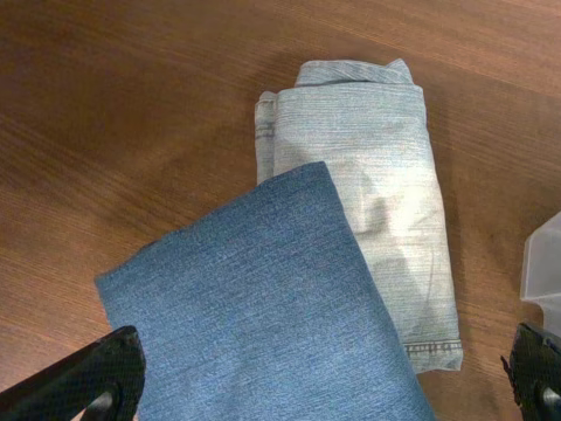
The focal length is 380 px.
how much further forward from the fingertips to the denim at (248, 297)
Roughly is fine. 11 centimetres.
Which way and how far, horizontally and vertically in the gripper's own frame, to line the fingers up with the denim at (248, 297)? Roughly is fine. Left 5 centimetres, down 8 centimetres.
